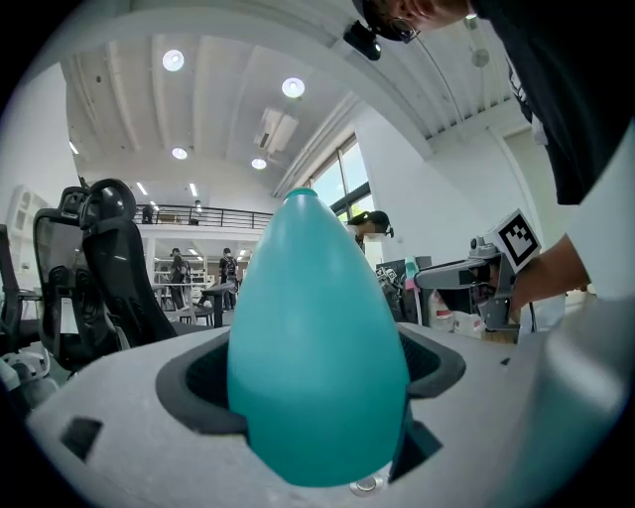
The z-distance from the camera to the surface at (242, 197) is 5.63 metres.
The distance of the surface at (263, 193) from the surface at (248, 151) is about 1.91 metres.
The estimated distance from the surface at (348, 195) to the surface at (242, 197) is 4.45 metres.
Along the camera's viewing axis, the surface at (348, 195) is 3.71 metres out.
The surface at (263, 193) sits 6.15 metres from the camera.
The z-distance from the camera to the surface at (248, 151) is 4.71 metres.
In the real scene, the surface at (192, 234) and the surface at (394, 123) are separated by 6.06 metres, point to point.
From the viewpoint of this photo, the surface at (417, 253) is 2.17 metres away.
